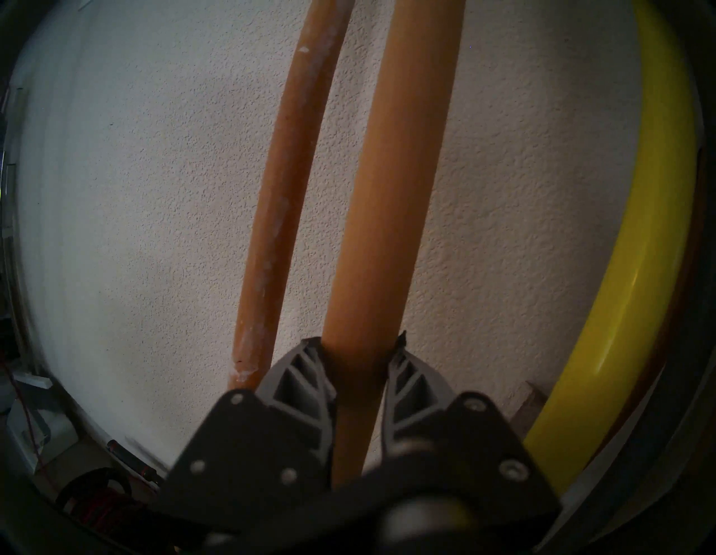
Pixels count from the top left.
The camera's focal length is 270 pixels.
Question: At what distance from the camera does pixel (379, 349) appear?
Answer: ~10cm

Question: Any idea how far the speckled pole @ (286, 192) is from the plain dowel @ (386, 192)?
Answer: ~7cm

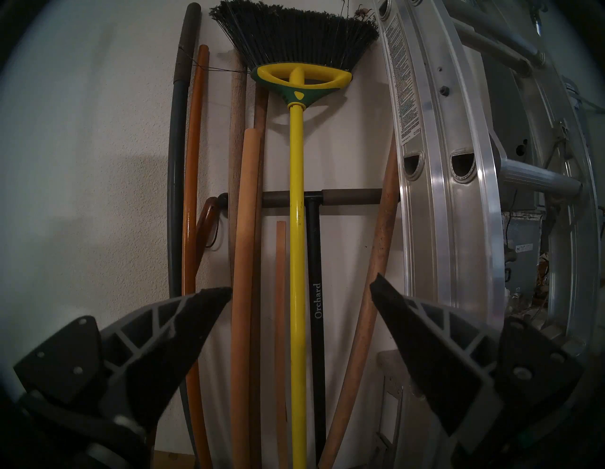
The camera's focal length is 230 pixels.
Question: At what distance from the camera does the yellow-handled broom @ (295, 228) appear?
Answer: ~37cm

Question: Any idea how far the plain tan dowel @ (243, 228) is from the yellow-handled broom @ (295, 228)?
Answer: ~9cm

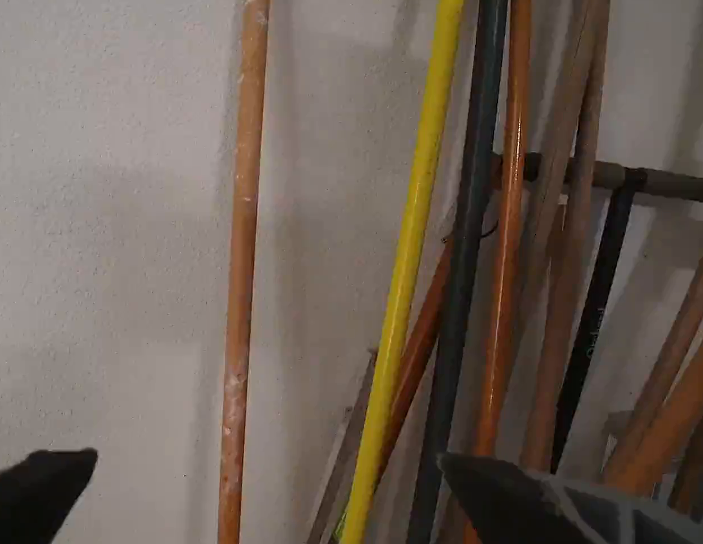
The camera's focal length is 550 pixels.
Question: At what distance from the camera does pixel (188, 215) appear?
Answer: ~57cm

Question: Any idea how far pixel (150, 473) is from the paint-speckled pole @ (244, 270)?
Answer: ~32cm

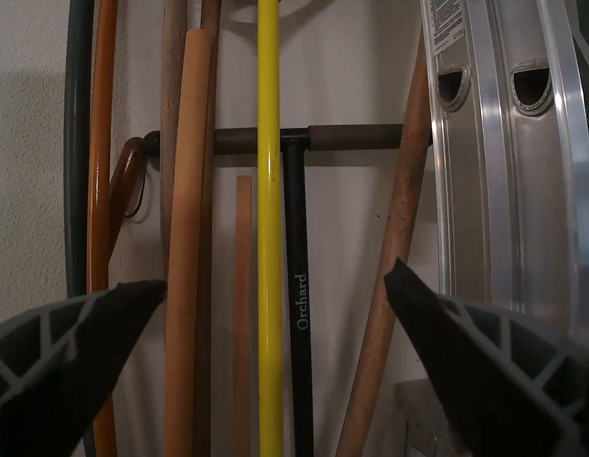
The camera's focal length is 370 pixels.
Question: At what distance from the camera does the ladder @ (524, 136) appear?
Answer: ~26cm

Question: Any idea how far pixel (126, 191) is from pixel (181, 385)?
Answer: ~25cm

